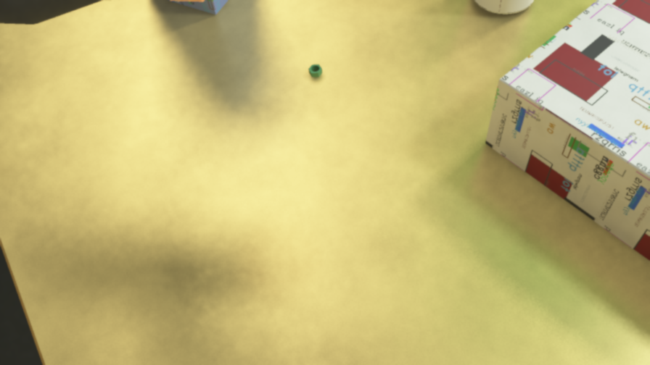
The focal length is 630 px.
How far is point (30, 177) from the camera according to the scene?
47.0 centimetres

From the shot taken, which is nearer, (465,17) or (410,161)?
(410,161)

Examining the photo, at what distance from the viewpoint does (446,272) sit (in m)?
0.401

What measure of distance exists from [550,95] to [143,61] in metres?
0.328

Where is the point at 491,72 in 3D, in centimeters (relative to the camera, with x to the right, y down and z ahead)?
(13.0, -8.6, 49.4)

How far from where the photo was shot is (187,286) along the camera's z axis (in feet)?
1.343

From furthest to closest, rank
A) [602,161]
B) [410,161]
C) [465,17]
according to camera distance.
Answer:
[465,17]
[410,161]
[602,161]

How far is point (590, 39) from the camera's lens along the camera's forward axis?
16.25 inches

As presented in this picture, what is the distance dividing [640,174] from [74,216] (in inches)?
14.50

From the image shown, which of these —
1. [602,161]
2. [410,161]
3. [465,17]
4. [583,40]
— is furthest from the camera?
[465,17]

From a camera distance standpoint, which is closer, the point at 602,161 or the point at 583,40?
the point at 602,161

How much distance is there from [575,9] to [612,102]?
0.579 ft

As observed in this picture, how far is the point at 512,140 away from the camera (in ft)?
1.404

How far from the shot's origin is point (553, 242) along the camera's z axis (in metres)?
0.407

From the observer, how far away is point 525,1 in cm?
51.8

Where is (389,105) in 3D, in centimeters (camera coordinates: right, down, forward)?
(4.9, -5.9, 48.3)

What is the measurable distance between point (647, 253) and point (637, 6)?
16.8 centimetres

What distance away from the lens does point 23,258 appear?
43.1 cm

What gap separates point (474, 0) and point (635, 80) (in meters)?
0.182

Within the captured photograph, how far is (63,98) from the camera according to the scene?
0.513 m

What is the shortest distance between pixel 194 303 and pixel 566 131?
0.254m

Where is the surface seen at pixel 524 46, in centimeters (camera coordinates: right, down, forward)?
(16.0, -10.9, 50.7)

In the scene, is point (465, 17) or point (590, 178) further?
point (465, 17)
